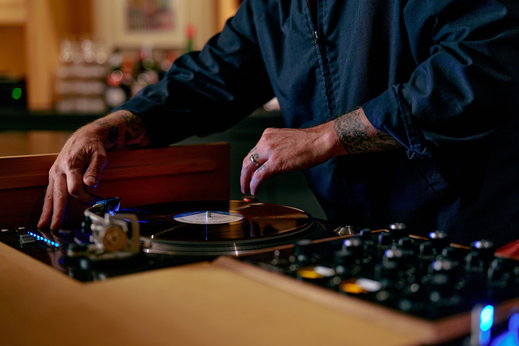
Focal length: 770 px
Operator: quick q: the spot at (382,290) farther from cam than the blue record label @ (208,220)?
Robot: no
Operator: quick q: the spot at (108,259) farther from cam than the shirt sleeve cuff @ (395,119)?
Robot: no
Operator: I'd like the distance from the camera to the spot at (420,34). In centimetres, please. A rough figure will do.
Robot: Roughly 122 cm.
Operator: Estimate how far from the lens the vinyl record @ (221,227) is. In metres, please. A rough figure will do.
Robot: Somewhere near 1.09 m.
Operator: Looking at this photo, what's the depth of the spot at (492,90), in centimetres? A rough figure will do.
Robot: Maybe 112 cm.
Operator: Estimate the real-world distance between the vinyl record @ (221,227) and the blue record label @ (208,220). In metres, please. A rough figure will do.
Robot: Estimated: 0.04 m.
